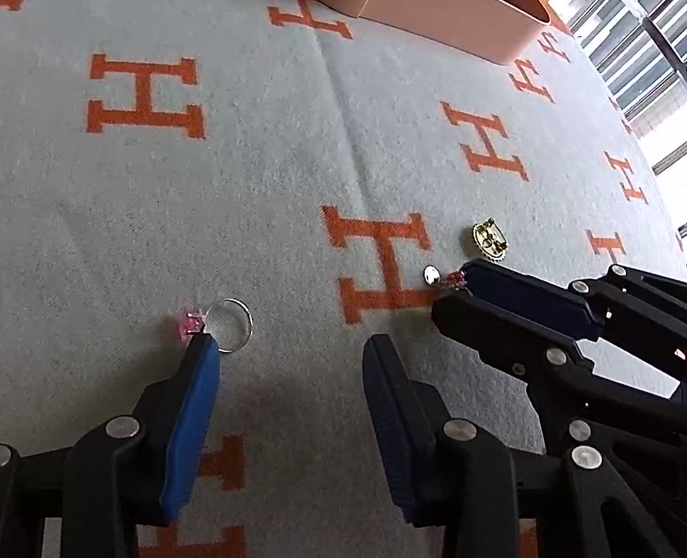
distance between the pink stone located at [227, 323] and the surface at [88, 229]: 55 mm
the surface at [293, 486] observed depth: 123 mm
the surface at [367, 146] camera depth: 182 mm
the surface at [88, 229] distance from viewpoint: 121 mm
